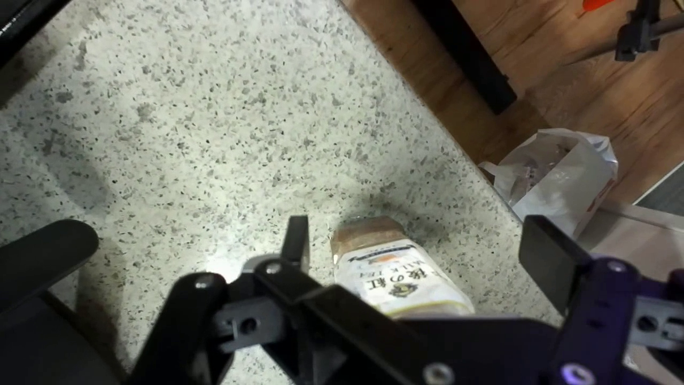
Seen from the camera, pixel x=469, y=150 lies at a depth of 46.4 inches.
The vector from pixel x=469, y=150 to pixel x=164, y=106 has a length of 40.3 inches.
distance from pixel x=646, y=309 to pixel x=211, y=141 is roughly 11.0 inches
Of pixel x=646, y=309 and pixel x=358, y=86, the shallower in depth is pixel x=646, y=309.
